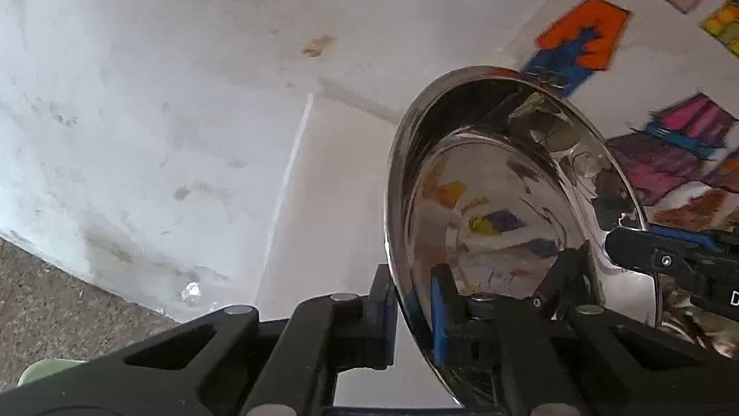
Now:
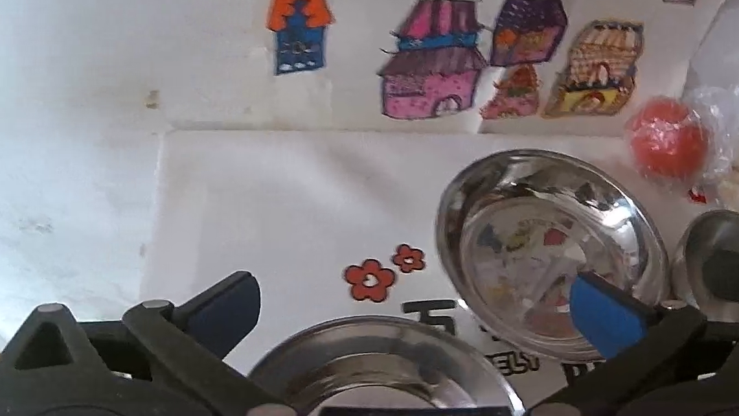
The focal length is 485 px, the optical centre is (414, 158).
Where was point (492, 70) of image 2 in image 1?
[699, 184]
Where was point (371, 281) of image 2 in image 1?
hidden
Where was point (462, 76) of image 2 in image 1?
[669, 178]
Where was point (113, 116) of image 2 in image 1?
[247, 39]
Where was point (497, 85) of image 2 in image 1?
[692, 198]
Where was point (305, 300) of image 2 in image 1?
hidden
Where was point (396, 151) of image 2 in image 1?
hidden
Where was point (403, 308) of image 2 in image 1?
out of view
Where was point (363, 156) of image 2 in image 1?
hidden
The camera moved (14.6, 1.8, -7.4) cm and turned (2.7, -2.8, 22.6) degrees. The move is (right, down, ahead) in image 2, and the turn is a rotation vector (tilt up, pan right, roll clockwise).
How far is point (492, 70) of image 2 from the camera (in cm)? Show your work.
In image 1: (699, 184)
Lens distortion: too large to triangulate
Depth by eye ~ 36.1 cm
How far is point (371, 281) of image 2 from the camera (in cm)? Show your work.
In image 1: hidden, so can't triangulate
Depth by eye ~ 29.5 cm
